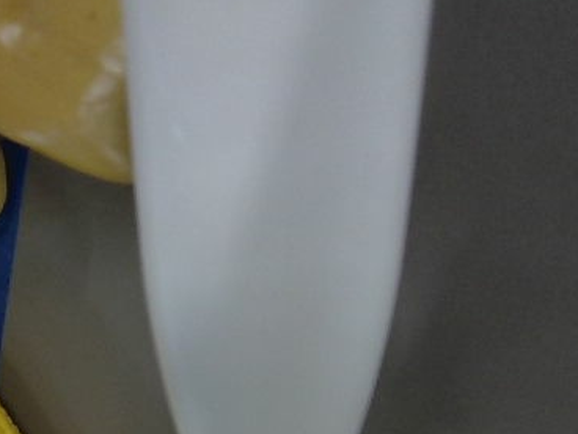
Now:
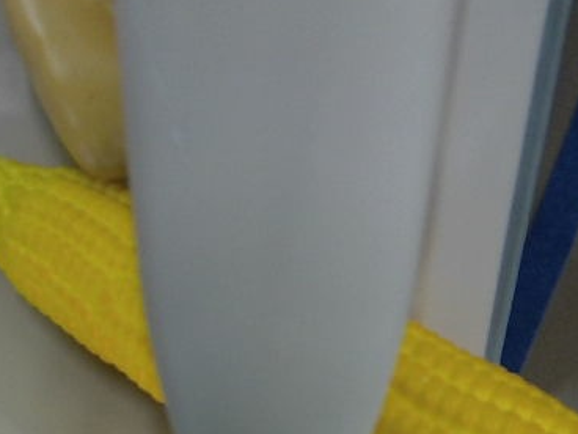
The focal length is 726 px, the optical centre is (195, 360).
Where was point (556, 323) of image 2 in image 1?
out of view
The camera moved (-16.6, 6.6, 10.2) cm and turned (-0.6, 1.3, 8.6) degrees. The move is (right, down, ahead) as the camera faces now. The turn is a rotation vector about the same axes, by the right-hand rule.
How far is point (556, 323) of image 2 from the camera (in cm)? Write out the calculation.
Match in image 1: out of view, so can't triangulate
Depth ≈ 17.7 cm
